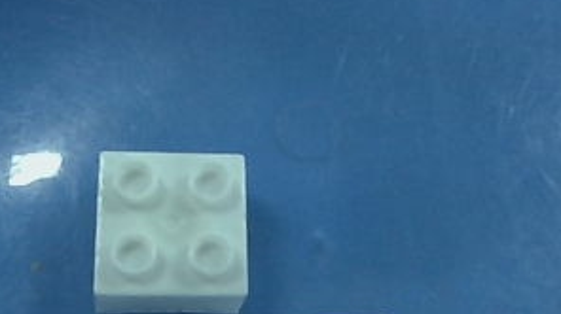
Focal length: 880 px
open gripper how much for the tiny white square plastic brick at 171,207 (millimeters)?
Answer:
Probably around 31 mm.
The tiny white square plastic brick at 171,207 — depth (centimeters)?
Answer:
I'd estimate 18.8 cm.
